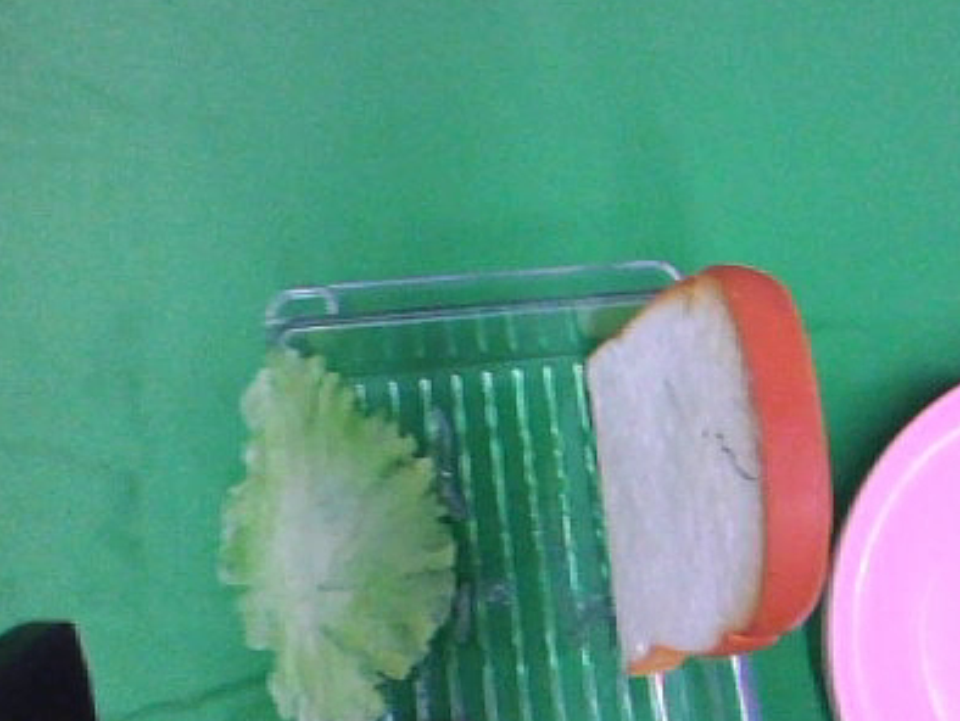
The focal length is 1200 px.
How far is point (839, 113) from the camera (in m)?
0.470
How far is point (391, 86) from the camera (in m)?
0.437
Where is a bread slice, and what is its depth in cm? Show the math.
Location: (705, 393)
Edges: (690, 279), (735, 651)
Size in the image = √((735 − 690)² + (651 − 279)²) = 375 px
Physical size ≈ 9.7 cm
Depth = focal length × physical size / size in the image = 1200 × 9.7 / 375 = 31.0 cm
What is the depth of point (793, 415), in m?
0.284
